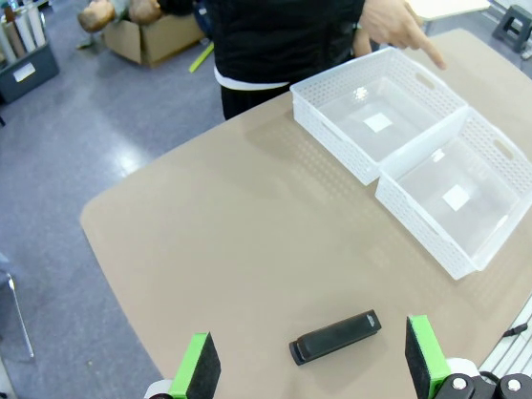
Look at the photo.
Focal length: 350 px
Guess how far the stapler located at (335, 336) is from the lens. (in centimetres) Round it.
Around 41 centimetres.
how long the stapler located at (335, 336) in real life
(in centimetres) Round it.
12 centimetres, roughly.
